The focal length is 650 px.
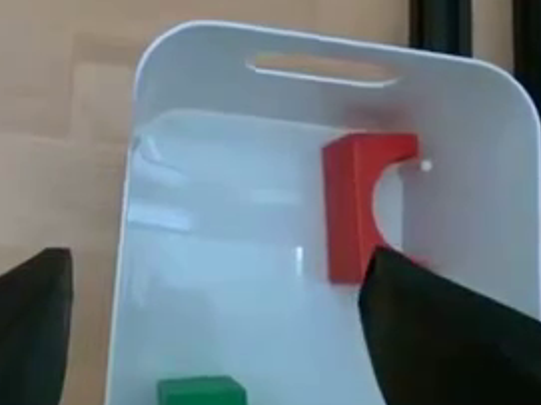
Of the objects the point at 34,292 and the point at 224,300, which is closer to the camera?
the point at 34,292

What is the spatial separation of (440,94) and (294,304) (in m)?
0.105

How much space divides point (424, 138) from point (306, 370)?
4.29 inches

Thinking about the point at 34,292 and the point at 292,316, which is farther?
the point at 292,316

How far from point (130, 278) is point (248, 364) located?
0.061 m

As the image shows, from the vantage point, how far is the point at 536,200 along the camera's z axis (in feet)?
0.762

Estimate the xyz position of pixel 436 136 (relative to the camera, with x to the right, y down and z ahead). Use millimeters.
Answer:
(65, -27, 275)

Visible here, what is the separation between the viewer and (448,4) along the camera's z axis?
12.12 inches

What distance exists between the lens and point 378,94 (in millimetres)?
258

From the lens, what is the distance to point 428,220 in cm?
28.6

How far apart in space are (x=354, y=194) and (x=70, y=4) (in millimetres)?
147

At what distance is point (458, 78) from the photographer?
0.240 meters

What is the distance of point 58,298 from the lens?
88 mm

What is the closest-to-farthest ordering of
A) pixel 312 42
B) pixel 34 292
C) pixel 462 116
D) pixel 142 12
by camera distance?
pixel 34 292 → pixel 312 42 → pixel 462 116 → pixel 142 12

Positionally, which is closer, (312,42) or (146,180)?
(312,42)

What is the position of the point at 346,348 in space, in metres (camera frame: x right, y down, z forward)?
(0.030, 0.062, 0.290)

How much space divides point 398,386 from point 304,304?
0.619ft

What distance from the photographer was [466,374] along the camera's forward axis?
0.082 metres

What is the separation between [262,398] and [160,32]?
6.43 inches

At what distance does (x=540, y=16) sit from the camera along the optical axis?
322 mm

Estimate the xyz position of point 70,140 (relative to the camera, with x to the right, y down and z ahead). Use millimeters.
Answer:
(-85, -26, 264)

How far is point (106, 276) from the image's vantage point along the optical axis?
0.864 ft

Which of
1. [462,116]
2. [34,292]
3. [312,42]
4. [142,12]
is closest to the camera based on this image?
[34,292]
